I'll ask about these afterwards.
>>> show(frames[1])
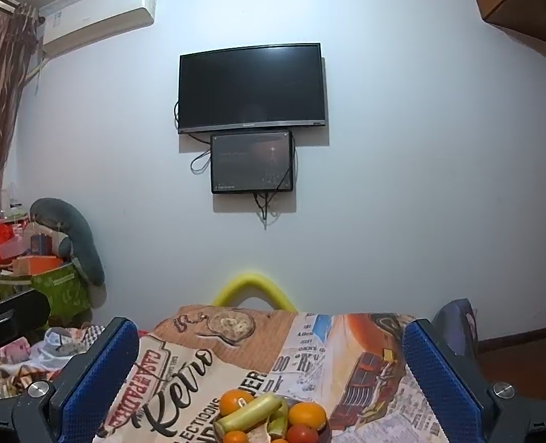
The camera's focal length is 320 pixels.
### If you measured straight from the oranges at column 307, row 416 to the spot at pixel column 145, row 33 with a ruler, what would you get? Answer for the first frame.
1.98 m

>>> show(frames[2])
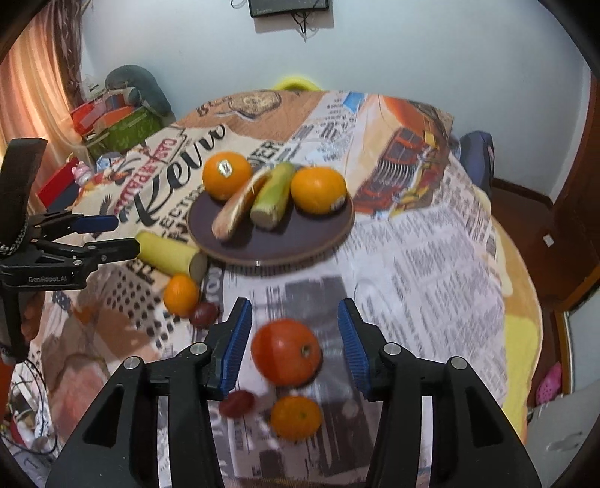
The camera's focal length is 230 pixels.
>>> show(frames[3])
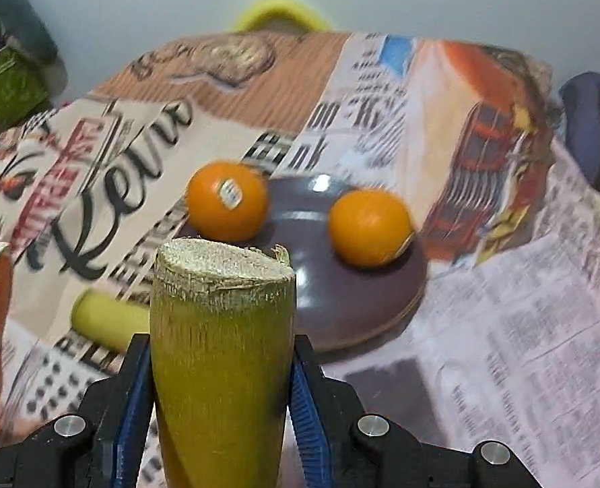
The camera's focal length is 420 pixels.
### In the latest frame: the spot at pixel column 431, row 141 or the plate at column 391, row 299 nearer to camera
The plate at column 391, row 299

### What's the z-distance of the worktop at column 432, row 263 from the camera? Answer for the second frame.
0.21 m

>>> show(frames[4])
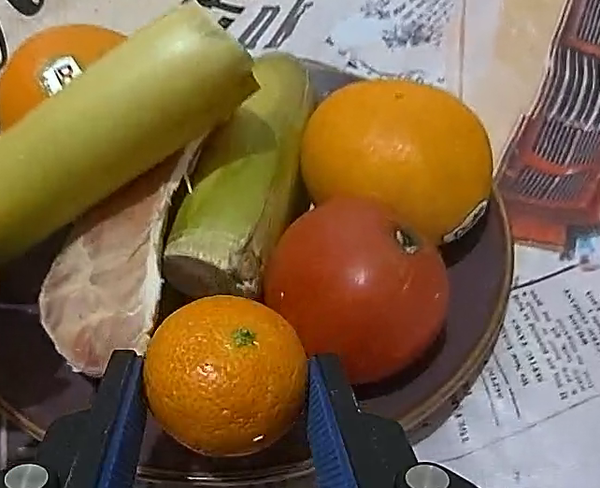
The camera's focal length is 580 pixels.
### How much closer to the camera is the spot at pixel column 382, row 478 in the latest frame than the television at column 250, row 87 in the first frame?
1.37 m

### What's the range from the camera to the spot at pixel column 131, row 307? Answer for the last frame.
0.14 m

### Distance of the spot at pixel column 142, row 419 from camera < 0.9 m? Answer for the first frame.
Yes

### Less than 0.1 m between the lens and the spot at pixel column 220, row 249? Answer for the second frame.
No

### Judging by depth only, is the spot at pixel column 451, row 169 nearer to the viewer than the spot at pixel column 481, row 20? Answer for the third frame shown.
Yes

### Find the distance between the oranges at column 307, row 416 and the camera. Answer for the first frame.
0.44 m

